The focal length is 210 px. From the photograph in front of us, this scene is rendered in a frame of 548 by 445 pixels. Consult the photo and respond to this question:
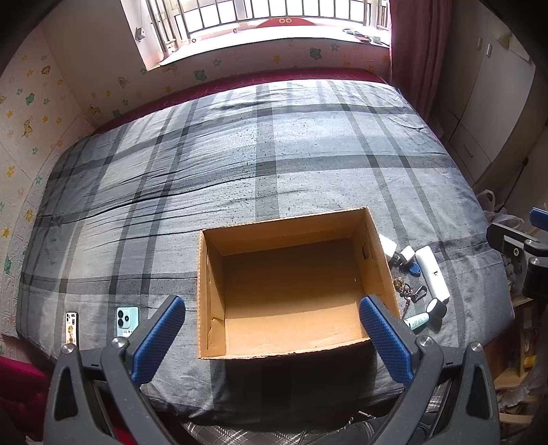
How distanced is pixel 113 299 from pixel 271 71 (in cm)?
133.6

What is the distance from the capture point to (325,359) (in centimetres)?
33.1

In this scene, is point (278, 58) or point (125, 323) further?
point (278, 58)

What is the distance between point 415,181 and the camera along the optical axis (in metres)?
0.488

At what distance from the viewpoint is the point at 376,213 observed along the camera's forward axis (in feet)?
1.510

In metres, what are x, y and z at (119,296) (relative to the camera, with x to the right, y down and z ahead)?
(-0.393, 0.156, 0.424)

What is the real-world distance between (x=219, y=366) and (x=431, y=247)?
1.748ft

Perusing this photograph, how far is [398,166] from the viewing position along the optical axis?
0.519 meters

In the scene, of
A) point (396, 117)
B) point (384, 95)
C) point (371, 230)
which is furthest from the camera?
point (384, 95)

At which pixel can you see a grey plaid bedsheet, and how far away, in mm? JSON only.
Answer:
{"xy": [274, 154], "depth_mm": 580}

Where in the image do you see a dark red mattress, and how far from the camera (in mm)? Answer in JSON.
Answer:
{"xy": [239, 80], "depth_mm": 939}

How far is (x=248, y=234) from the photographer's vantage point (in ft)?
1.261

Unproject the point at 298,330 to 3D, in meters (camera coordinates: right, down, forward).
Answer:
(0.052, 0.176, 0.365)

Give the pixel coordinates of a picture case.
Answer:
[71,330]

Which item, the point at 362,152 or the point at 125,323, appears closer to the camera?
the point at 125,323

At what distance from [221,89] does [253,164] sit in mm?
705

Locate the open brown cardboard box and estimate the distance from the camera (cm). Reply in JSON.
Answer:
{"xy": [294, 284], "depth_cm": 40.9}

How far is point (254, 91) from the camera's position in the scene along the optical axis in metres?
0.751

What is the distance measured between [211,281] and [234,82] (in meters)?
1.098

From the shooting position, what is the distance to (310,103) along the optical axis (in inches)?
26.87

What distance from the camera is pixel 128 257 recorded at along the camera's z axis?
1.567ft

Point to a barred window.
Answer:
(274,13)
